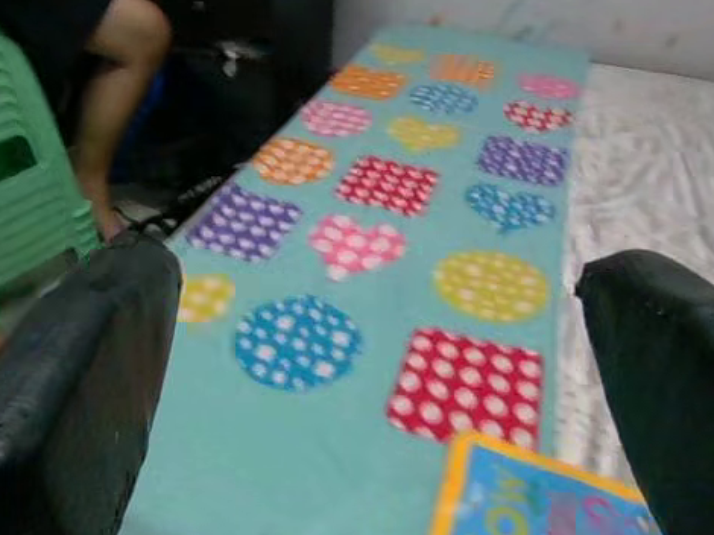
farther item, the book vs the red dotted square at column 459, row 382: The red dotted square
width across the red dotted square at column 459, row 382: 132 mm
